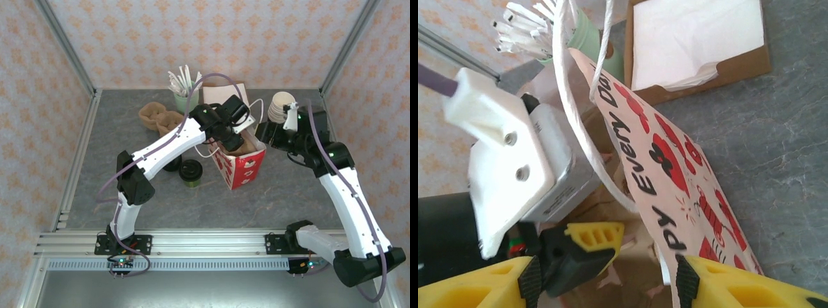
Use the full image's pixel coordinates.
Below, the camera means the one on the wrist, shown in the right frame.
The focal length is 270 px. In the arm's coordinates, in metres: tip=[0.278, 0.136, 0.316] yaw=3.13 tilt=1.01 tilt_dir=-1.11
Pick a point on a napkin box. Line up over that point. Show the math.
Napkin box: pixel (694, 42)
Going straight down, the gripper lands at: (760, 275)
Gap right in the picture ≈ -0.015 m
Gap up in the picture ≈ 0.327 m
Picture right, in the arm's axes = (cos(yaw), sin(yaw)) = (cos(3.13), sin(3.13)) = (-1.000, 0.012)
Picture up, in the arm's axes = (-sin(yaw), cos(yaw)) = (-0.012, -1.000)
Move = gap right × picture right + gap up × picture up = -0.015 × (-1.000, 0.012) + 0.327 × (-0.012, -1.000) = (0.011, -0.327) m
Goal = tip + move = (0.278, 0.136) + (0.011, -0.327) = (0.289, -0.191) m
Length of the move = √(0.011² + (-0.327)²) = 0.327 m
Lined up before the move (within 0.02 m)? 0.327 ≥ 0.02, so no
